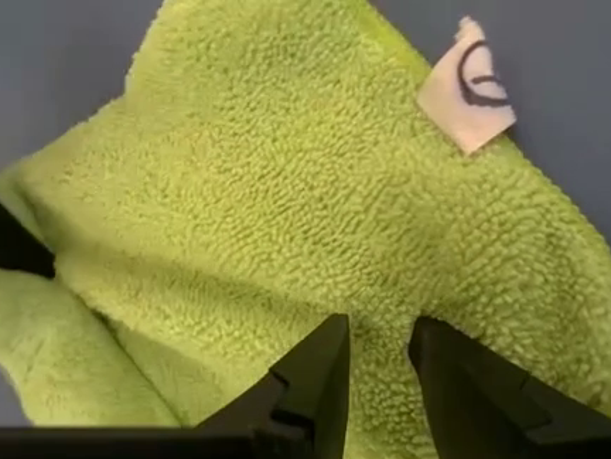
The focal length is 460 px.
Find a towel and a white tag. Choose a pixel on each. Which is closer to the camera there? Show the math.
Towel: at (258, 200), depth: about 13.4 cm
White tag: at (461, 99), depth: about 11.2 cm
Depths: 11.2 < 13.4
Closer: white tag
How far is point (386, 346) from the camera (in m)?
0.121
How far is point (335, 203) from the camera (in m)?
0.122
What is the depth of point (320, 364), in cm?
7.7
